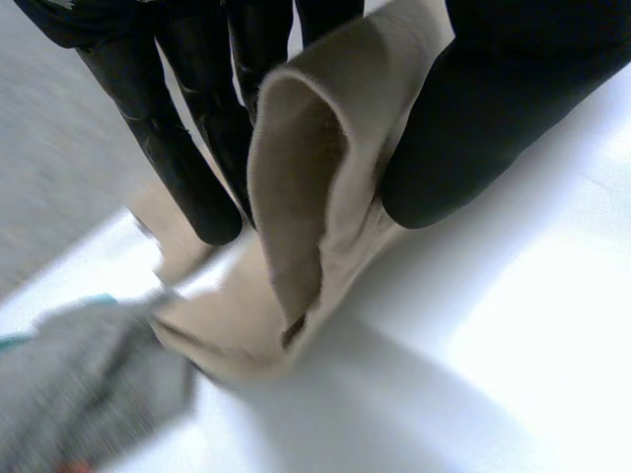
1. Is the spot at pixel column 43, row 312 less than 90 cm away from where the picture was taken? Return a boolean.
True
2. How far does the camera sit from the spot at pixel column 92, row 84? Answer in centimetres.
53.6
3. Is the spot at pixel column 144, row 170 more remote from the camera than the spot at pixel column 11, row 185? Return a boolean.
True
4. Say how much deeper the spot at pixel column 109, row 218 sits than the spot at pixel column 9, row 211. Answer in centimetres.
7.8
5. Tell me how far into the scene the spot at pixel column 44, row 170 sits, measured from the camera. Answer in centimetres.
52.5
